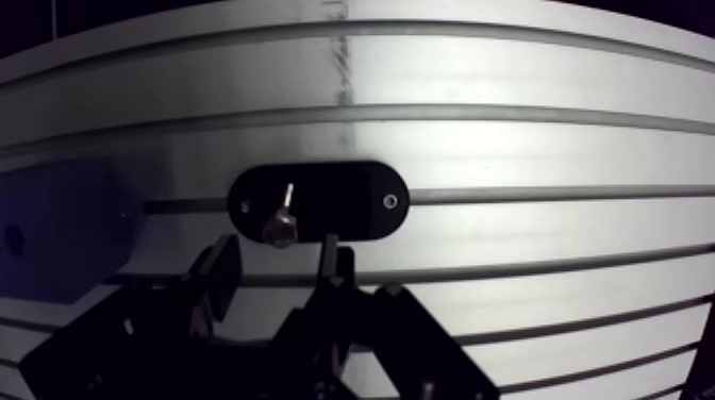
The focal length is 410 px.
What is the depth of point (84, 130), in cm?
22.7
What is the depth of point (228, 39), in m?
0.221
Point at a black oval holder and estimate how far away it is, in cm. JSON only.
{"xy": [351, 195], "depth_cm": 22.5}
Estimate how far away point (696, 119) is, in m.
0.223
